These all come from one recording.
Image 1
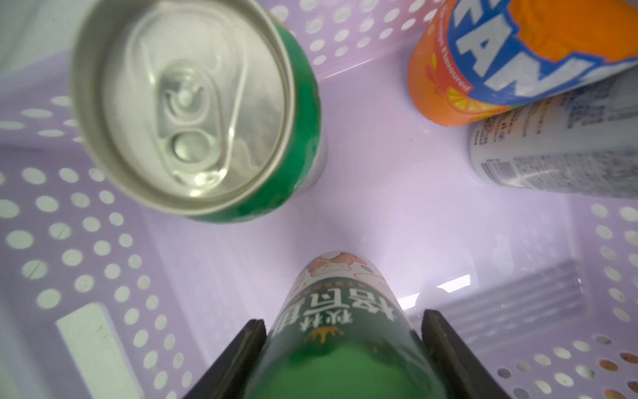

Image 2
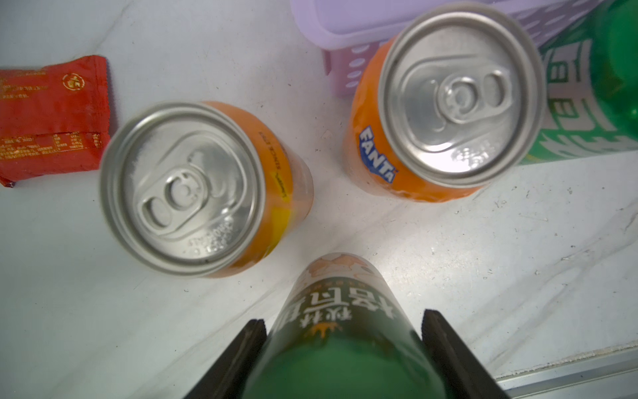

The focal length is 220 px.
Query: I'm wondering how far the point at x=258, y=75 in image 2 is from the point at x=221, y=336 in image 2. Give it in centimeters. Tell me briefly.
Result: It comes to 20.5 centimetres.
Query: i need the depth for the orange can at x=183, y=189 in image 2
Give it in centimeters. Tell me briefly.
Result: Roughly 7.2 centimetres from the viewpoint.
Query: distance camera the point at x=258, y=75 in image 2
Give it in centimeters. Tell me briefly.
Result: 17.8 centimetres or so.
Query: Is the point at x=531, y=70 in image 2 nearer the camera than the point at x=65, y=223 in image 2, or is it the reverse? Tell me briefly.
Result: Pretty sure it's the point at x=531, y=70 in image 2.
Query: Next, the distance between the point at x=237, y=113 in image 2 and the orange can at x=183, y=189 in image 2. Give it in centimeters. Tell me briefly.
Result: About 3.0 centimetres, straight-line.
